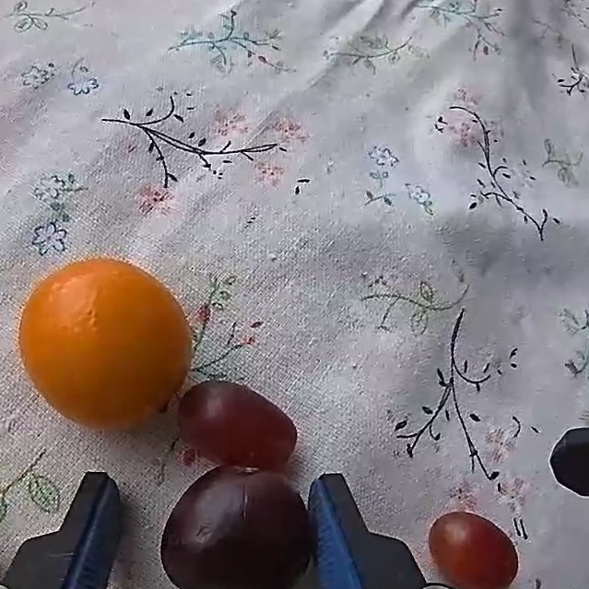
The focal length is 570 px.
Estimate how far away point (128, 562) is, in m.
0.123
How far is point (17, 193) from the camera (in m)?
0.149
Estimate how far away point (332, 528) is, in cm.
10.4
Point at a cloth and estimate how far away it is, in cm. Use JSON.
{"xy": [227, 53], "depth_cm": 17.7}
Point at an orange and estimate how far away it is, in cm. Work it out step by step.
Location: (103, 335)
Edge pixels: (57, 270), (152, 413)
Size in the image = sqrt((152 - 57)**2 + (413 - 270)**2) = 172 px
Actual size ~ 3.5 cm
Depth = focal length * actual size / size in the image = 570 * 3.5 / 172 = 11.6 cm
